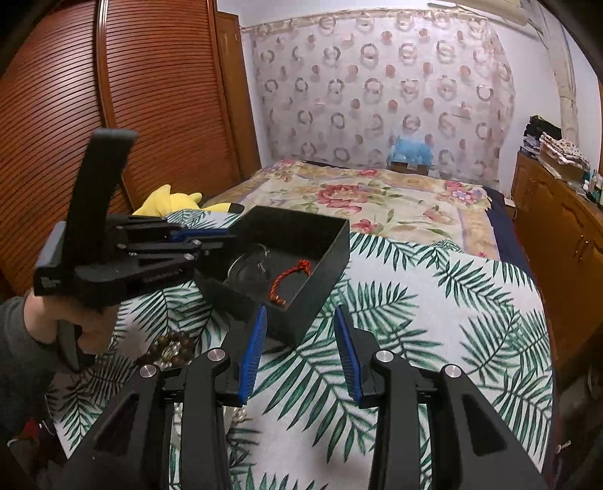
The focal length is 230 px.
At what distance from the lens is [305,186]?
123.1cm

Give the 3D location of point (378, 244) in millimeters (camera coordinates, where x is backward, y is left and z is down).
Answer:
(-291, -102, -12)

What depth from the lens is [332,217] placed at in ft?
0.807

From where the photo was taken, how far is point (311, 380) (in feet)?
0.556

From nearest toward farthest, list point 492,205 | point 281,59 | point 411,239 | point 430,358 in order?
1. point 430,358
2. point 411,239
3. point 492,205
4. point 281,59

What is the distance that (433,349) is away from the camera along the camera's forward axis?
0.552ft

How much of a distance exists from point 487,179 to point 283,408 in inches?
84.22

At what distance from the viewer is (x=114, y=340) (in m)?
0.212

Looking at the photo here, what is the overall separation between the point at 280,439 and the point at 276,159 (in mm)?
2453

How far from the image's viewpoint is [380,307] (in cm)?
21.7

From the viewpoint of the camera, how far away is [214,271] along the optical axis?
0.248 m

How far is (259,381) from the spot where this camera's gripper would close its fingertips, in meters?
0.091

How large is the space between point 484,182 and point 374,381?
2133 millimetres

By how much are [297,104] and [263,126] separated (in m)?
0.461

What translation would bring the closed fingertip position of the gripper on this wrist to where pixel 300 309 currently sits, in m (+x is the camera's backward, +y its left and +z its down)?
(-0.051, 0.001, 0.007)

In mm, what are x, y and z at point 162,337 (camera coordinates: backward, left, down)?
(-202, 145, 88)

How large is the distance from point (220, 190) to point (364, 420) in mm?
1351

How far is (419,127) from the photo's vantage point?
4.955 ft

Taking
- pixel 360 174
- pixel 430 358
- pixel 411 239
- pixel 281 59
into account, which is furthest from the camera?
pixel 281 59

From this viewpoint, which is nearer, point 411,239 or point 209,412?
point 209,412

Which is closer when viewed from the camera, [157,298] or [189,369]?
[189,369]

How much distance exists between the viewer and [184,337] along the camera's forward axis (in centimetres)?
20.2

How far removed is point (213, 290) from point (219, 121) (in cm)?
127.0

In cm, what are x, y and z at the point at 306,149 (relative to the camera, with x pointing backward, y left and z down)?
(-207.8, -6.3, -100.5)

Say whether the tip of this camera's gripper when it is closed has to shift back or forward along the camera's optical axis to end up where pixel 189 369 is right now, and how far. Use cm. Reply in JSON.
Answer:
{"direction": "back", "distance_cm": 6.2}

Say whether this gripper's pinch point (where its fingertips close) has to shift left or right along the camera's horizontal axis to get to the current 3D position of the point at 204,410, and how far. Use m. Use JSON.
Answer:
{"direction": "left", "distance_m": 0.029}
